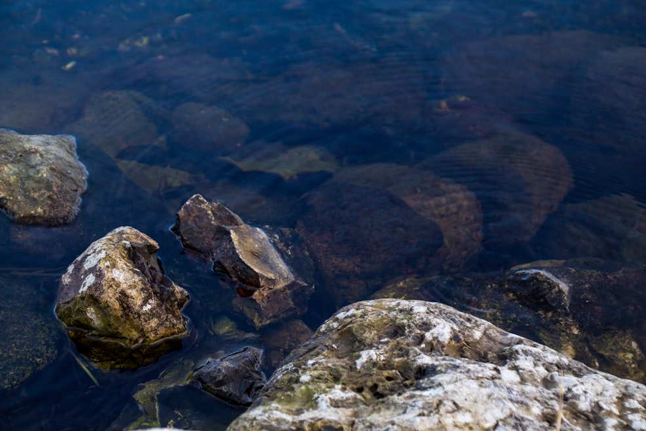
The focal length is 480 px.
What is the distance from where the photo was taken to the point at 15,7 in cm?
1013

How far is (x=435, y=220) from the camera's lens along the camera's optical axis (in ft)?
18.6

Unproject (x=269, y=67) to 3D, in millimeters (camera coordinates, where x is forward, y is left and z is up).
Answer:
(8596, 953, 2653)

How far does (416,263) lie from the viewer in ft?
17.5

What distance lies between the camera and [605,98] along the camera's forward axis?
293 inches

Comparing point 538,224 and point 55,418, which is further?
point 538,224

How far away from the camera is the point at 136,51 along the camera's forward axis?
9240mm

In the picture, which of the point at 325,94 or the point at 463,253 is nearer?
the point at 463,253

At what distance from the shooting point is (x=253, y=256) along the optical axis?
4898mm

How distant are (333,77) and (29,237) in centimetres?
524

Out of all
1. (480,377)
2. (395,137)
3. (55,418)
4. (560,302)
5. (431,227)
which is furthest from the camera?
(395,137)

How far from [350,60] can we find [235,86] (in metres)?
2.10

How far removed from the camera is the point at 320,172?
661 cm

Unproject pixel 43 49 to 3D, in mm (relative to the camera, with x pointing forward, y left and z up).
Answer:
(9331, 5428, 3225)

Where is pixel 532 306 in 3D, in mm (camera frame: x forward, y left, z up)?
(4653, -2024, -878)

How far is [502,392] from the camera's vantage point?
2325 mm

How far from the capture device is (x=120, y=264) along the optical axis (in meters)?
3.97

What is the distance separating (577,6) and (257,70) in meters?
6.70

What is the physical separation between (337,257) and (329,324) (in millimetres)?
2215

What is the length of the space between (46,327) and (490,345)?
11.8ft

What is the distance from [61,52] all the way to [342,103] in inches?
227

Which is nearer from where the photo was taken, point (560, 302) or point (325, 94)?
point (560, 302)

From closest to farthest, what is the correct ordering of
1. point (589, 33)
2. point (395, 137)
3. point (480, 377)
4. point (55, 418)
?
point (480, 377)
point (55, 418)
point (395, 137)
point (589, 33)
